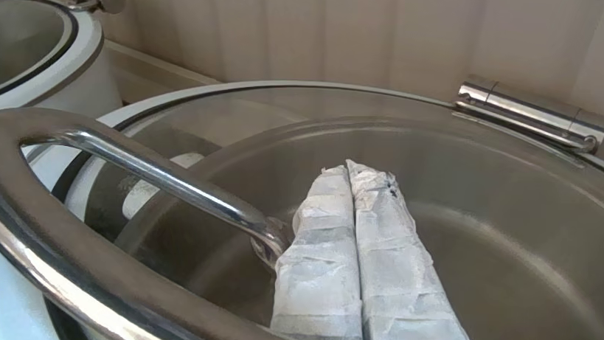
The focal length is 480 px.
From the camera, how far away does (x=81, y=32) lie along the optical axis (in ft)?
1.667

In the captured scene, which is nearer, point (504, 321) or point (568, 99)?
point (504, 321)

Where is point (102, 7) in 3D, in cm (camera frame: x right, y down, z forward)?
(-23.7, -19.1, 58.1)

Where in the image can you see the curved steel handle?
(82, 260)

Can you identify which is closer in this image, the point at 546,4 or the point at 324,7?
the point at 546,4

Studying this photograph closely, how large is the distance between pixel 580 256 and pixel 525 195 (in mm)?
52

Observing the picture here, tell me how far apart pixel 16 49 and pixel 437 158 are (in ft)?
1.697

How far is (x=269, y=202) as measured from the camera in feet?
1.060

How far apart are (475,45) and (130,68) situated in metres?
0.472

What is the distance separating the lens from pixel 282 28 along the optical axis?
52.2 cm

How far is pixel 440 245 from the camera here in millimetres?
334

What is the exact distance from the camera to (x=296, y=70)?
21.10 inches

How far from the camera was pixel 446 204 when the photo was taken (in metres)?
0.347

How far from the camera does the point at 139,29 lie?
0.678 metres

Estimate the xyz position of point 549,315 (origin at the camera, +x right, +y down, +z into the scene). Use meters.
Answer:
(0.151, 0.089, 0.279)

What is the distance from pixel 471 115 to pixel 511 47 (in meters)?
0.064

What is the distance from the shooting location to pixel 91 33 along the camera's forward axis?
1.660ft
